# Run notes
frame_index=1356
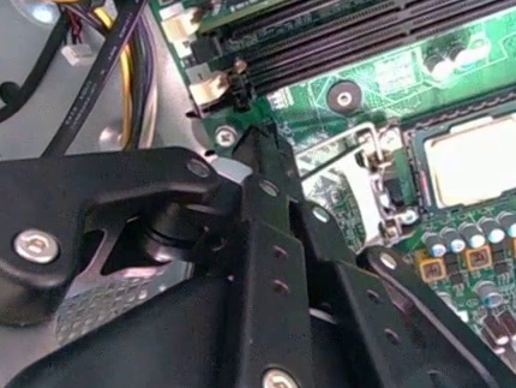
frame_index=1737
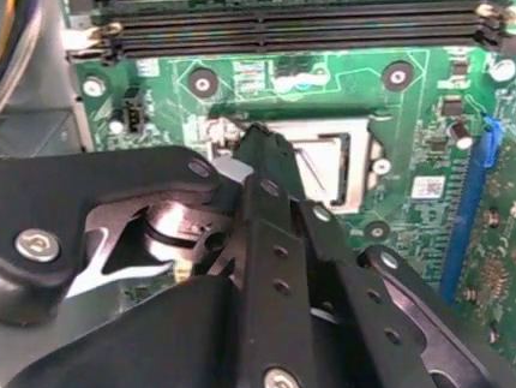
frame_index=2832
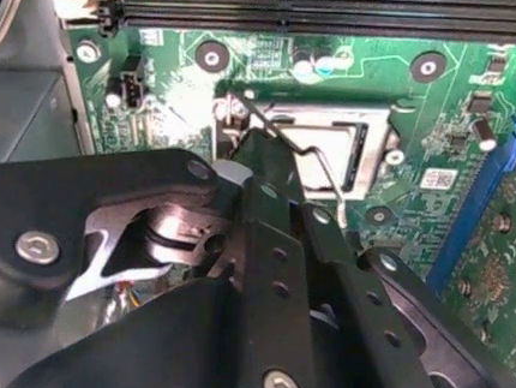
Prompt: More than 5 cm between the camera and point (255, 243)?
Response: Yes

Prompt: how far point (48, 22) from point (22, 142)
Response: The estimated distance from point (22, 142) to point (48, 22) is 4.9 cm.

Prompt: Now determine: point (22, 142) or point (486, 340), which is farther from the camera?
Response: Of point (22, 142) and point (486, 340), the more remote from the camera is point (486, 340).

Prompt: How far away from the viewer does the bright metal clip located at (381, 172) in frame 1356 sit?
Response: The camera sees the bright metal clip located at (381, 172) in frame 1356 at a depth of 17.9 cm.

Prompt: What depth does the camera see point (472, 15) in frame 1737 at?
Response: By my estimate, point (472, 15) in frame 1737 is 16.8 cm from the camera.

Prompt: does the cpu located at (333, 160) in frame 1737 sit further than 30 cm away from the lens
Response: No

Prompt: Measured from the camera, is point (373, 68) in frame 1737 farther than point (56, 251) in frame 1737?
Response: Yes

